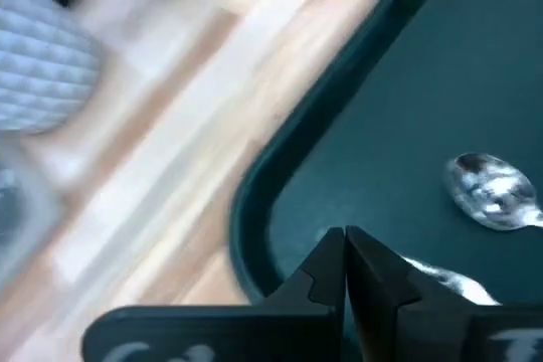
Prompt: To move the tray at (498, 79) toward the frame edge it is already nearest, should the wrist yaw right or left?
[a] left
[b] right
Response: [a]

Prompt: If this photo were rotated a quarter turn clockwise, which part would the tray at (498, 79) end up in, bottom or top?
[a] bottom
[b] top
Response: [a]

